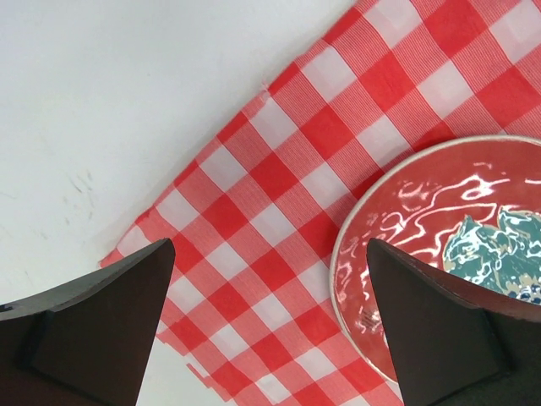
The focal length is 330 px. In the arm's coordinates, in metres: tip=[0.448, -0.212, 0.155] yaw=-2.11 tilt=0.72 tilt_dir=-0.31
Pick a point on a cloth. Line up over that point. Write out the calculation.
Cloth: pixel (407, 76)
Where the gripper would land: (302, 200)
Gap right in the picture ≈ 0.075 m
Gap up in the picture ≈ 0.094 m
Picture right, in the arm's axes = (cos(yaw), sin(yaw)) = (cos(-2.11), sin(-2.11)) = (-0.513, -0.858)
Picture up, in the arm's axes = (-sin(yaw), cos(yaw)) = (0.858, -0.513)
Move = gap right * picture right + gap up * picture up = 0.075 * (-0.513, -0.858) + 0.094 * (0.858, -0.513) = (0.042, -0.113) m
Target = tip + move = (0.448, -0.212) + (0.042, -0.113) = (0.490, -0.325) m
Length of the move = sqrt(0.042^2 + (-0.113)^2) = 0.121 m
Lined up already (within 0.02 m)? 0.121 >= 0.02, so no
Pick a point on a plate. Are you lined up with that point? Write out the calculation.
Plate: pixel (457, 206)
Where the gripper would land: (302, 200)
Gap right in the picture ≈ 0.118 m
Gap up in the picture ≈ 0.000 m
Picture right, in the arm's axes = (cos(yaw), sin(yaw)) = (cos(-2.11), sin(-2.11)) = (-0.513, -0.858)
Picture up, in the arm's axes = (-sin(yaw), cos(yaw)) = (0.858, -0.513)
Move = gap right * picture right + gap up * picture up = 0.118 * (-0.513, -0.858) + 0.000 * (0.858, -0.513) = (-0.061, -0.101) m
Target = tip + move = (0.448, -0.212) + (-0.061, -0.101) = (0.387, -0.313) m
Length of the move = sqrt((-0.061)^2 + (-0.101)^2) = 0.118 m
Lined up (within 0.02 m)? 0.118 >= 0.02, so no
